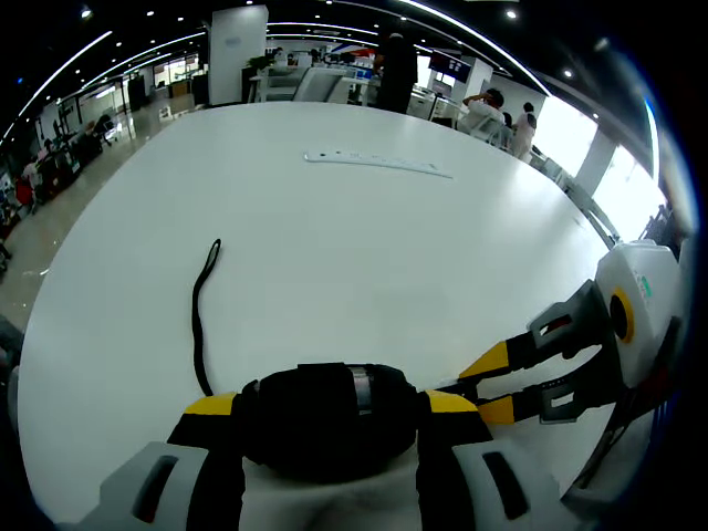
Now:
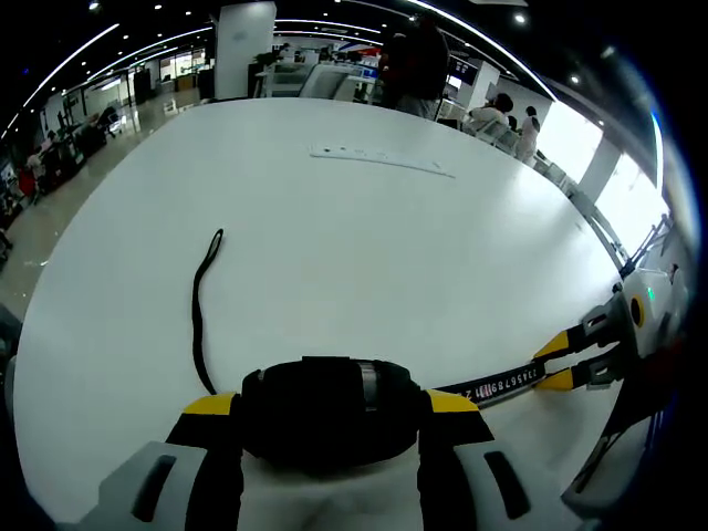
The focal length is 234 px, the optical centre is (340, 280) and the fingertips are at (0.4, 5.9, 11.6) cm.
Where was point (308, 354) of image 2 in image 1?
[303, 362]
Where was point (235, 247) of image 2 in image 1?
[232, 255]
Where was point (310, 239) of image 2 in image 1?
[308, 246]
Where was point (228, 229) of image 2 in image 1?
[225, 238]
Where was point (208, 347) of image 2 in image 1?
[208, 357]
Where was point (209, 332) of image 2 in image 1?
[209, 342]
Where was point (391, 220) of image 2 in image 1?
[389, 224]
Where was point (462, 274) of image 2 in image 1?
[462, 277]
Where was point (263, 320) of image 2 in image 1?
[263, 329]
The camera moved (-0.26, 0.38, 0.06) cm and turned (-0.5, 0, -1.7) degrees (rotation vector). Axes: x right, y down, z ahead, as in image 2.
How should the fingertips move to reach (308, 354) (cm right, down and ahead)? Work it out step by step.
In image 1: (303, 362)
Lens distortion: small
Without the rotation = (303, 362) rotated by (0.5, 0, 1.7) degrees = (301, 359)
Disparity in x = 301 − 308 = -7 px, too small to triangulate
Depth ≈ 16.5 cm
Right of the camera ≈ -2.4 cm
Down from the camera ≈ 5.4 cm
From the fingertips = (right, down, depth) − fingertips = (-2.4, 5.4, 16.5) − (0.4, 5.9, 11.6) = (-2.8, -0.5, 4.9) cm
Between the fingers? no
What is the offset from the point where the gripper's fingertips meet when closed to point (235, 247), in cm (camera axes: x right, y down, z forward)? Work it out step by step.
In image 1: (232, 255)
Lens distortion: small
Without the rotation = (232, 255) rotated by (0.5, 0, 1.7) degrees = (233, 250)
Disparity in y = 250 − 247 = 3 px, too small to triangulate
Depth ≈ 21.2 cm
Right of the camera ≈ -10.3 cm
Down from the camera ≈ -3.3 cm
From the fingertips = (right, down, depth) − fingertips = (-10.3, -3.3, 21.2) − (0.4, 5.9, 11.6) = (-10.7, -9.2, 9.6) cm
Between the fingers? no
